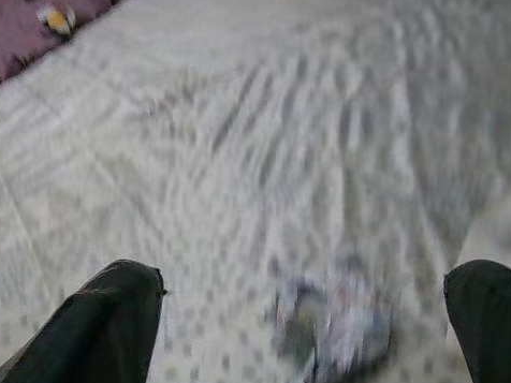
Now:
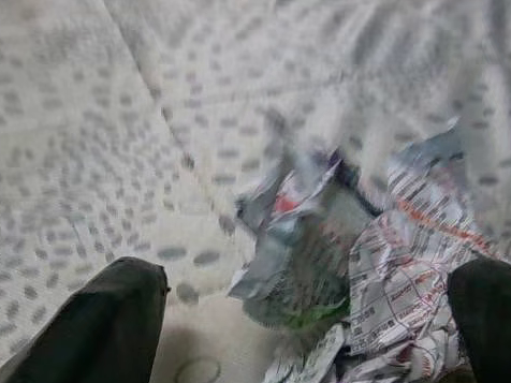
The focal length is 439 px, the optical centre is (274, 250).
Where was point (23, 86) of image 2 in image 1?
[94, 250]
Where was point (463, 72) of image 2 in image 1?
[319, 175]
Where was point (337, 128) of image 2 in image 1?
[253, 232]
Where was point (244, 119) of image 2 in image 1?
[207, 240]
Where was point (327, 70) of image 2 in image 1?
[246, 195]
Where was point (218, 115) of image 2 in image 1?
[194, 241]
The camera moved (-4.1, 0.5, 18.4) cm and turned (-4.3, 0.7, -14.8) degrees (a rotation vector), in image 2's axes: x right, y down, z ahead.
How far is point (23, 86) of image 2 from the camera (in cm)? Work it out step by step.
Same point in image 1: (94, 250)
Lens distortion: small
Corrected for the turn = (94, 250) rotated by (4.3, -0.7, 14.8) degrees = (97, 170)
Disparity in y = 170 − 86 = 84 px
Pixels from centre = 170 − 250 = -80 px
Depth = (focal length × move down − pixels from centre × move ahead) / disparity = (439 × 0.5 − (-80) × 18.4) / 84 = (219.5 − (-1472)) / 84 = 1691.5 / 84 = 20.1 cm
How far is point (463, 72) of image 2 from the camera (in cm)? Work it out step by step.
Same point in image 1: (319, 175)
Lens distortion: small
Corrected for the turn = (319, 175) rotated by (4.3, -0.7, 14.8) degrees = (336, 155)
Disparity in x = 336 − 463 = -127 px
Pixels from centre = 336 − 274 = 62 px
Depth = (focal length × move right − pixels from centre × move ahead) / disparity = (439 × (-4.1) − 62 × 18.4) / (-127) = (-1799.9 − 1140.8) / (-127) = -2940.7 / (-127) = 23.2 cm
